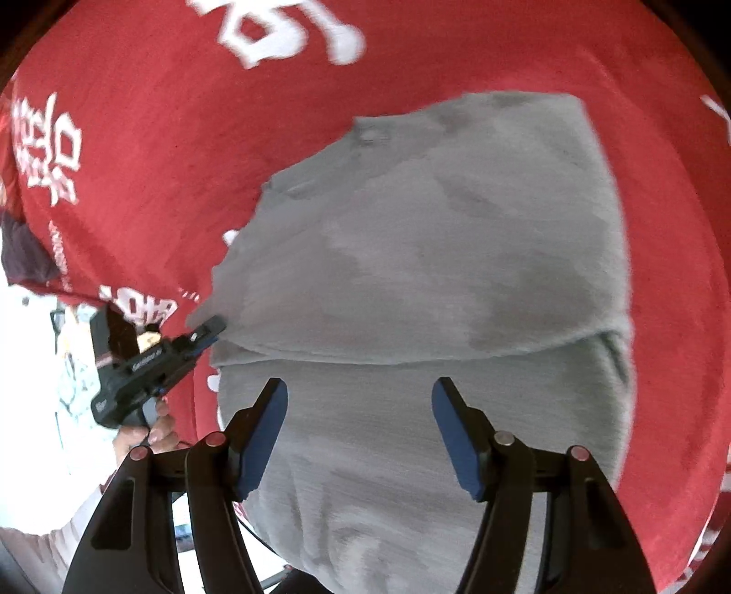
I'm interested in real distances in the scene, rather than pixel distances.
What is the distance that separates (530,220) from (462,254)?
0.042m

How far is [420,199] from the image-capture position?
0.530ft

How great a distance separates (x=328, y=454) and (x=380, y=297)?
4.30 inches

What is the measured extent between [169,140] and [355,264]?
247mm

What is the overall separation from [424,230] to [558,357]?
0.101 metres

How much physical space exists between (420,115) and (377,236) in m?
0.108

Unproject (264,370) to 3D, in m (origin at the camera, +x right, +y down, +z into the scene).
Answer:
(-0.085, 0.054, 0.238)

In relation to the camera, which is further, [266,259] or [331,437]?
[266,259]

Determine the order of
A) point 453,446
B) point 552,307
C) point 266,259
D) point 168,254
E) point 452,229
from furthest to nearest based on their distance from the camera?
point 168,254
point 266,259
point 452,229
point 552,307
point 453,446

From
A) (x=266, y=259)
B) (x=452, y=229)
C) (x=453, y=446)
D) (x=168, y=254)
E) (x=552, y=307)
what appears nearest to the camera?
(x=453, y=446)

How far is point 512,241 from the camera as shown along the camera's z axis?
12.3cm

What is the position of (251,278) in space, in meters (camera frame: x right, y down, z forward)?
(-0.117, -0.034, 0.286)

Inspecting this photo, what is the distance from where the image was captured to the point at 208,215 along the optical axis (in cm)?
31.8

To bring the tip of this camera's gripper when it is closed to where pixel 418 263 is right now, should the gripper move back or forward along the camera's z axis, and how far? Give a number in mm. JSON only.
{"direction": "forward", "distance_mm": 26}

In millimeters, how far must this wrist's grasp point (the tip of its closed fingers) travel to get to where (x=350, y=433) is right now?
51

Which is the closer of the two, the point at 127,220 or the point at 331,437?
the point at 331,437

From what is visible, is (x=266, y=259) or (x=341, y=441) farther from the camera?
(x=266, y=259)

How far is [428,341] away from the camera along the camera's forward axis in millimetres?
142

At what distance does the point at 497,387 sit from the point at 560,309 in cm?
4.6

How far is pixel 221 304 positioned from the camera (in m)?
0.319

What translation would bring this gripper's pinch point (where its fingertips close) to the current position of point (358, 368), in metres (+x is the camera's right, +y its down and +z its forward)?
(-0.001, -0.001, 0.037)

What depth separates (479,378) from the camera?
122 millimetres

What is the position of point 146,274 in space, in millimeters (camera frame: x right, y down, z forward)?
(-449, -75, 465)

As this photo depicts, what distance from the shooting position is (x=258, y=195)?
29.4 cm

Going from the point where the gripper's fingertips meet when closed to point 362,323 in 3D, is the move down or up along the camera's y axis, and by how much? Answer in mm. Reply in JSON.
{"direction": "up", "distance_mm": 29}

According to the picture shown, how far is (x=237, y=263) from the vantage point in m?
0.323

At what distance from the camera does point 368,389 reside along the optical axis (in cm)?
16.0
